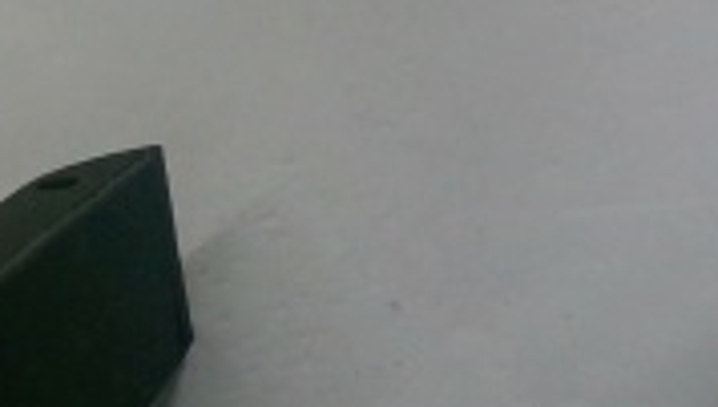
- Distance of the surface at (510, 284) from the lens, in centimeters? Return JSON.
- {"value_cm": 10}
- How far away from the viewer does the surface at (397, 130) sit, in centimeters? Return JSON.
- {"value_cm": 11}
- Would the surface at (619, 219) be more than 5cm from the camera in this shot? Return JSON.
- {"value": true}
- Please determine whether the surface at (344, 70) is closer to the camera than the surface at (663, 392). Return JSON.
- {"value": false}
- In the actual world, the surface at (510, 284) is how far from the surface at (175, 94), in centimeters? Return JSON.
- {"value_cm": 5}
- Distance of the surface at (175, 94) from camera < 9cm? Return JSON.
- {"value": false}
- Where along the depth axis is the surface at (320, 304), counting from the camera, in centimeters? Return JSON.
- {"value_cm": 10}
